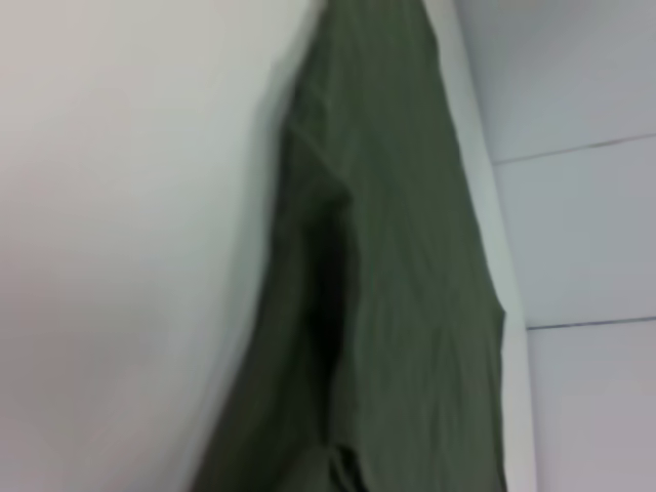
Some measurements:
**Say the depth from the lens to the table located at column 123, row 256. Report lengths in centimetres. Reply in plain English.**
It's 15.5 cm away.

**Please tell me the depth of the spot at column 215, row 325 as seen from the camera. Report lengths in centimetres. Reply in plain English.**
It's 19.1 cm away.

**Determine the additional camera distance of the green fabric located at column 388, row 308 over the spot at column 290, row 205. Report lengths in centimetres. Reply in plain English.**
Around 11.5 cm deeper.

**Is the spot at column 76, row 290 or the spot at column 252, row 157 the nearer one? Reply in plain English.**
That's the spot at column 76, row 290.

